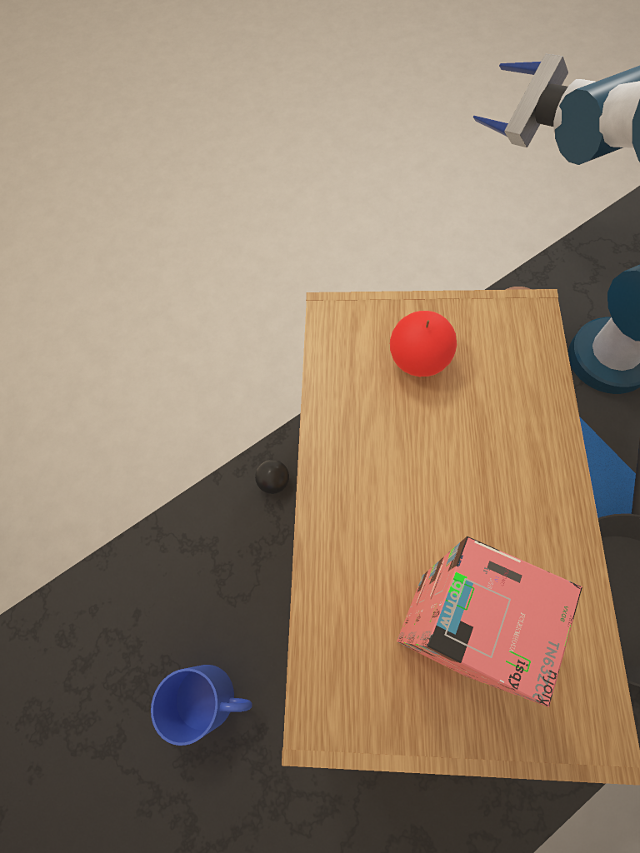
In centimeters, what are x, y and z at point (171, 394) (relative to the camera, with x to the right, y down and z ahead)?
(-56.4, -12.2, 189.6)

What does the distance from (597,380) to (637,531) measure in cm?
26.0

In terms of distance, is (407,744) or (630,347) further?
(630,347)

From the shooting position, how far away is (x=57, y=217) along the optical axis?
2.29 m

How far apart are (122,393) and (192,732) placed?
4.763ft

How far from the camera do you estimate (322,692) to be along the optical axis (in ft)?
1.45

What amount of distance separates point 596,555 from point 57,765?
2.553 ft

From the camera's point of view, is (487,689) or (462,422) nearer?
(487,689)

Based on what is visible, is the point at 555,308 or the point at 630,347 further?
the point at 630,347

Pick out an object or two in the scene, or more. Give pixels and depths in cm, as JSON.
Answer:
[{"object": "box", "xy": [493, 620], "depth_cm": 26.6}]

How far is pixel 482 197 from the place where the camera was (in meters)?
2.17

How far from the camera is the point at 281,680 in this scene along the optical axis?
0.74m

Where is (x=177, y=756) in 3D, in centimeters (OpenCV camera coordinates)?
(-20.3, 47.3, 71.5)

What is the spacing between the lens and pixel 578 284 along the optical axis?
0.98 m

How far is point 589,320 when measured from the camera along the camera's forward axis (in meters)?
0.95

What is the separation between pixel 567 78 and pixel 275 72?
1.45 metres

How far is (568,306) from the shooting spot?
0.96m

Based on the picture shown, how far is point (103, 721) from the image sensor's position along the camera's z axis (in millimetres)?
739
